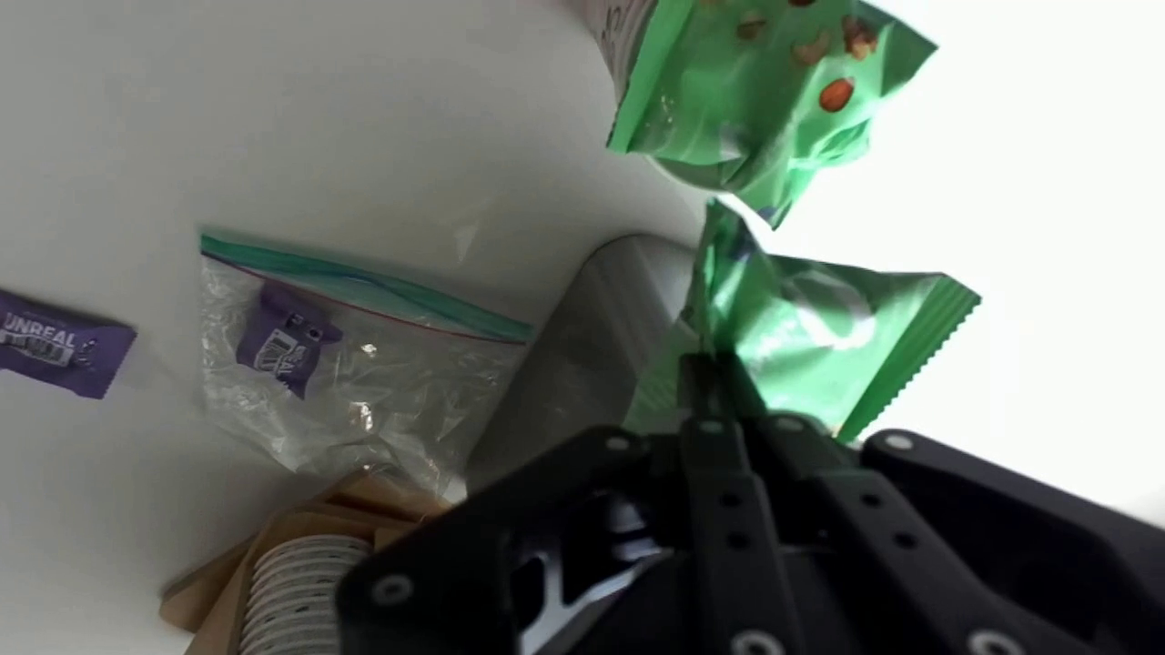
| the bag seen at <358, 365> width (real) | 17 cm |
| closer: the green packet seen at <835, 328> or the purple packet seen at <66, 348> | the green packet |
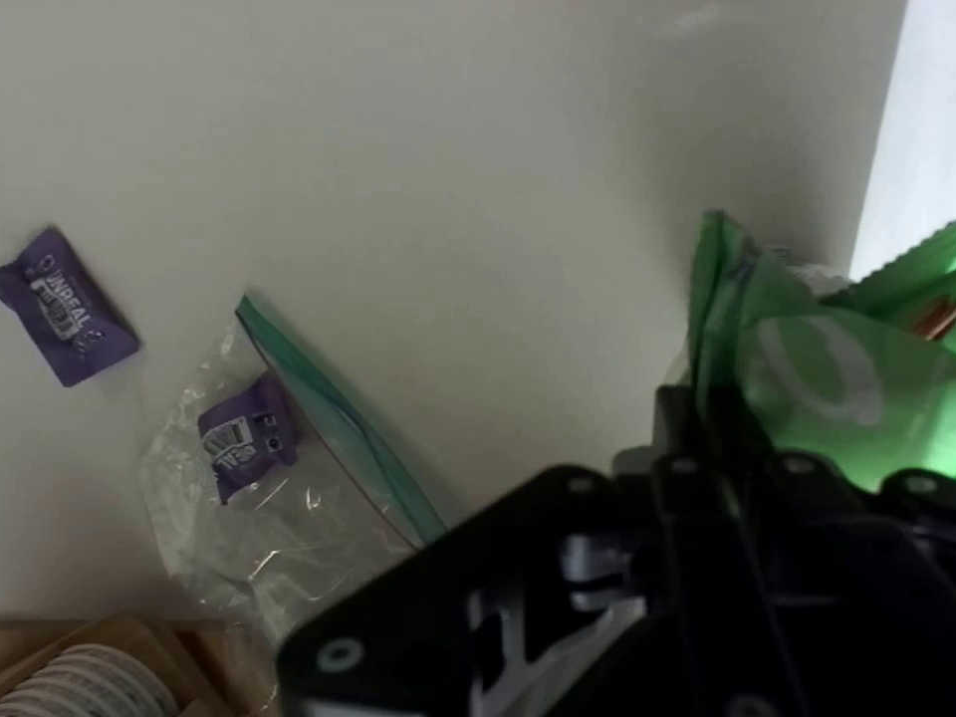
| the purple packet seen at <42, 285> width (real) | 4 cm |
| closer: the purple packet seen at <42, 285> or the green packet seen at <865, 396> | the green packet |
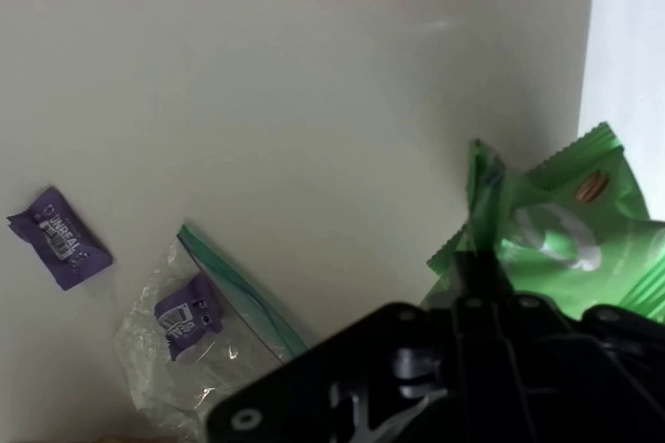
| closer: the green packet seen at <605, 240> or the purple packet seen at <46, 225> | the green packet |
